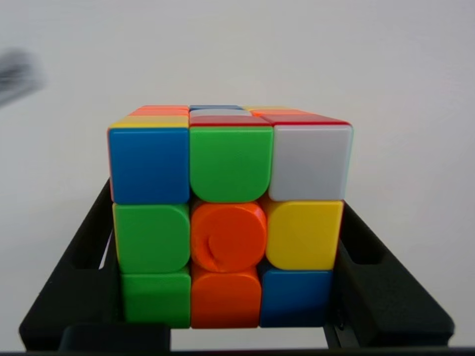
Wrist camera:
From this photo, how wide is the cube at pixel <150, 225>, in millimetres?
18 millimetres
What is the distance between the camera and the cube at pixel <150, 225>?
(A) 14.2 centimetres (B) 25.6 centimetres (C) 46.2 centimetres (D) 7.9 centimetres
D
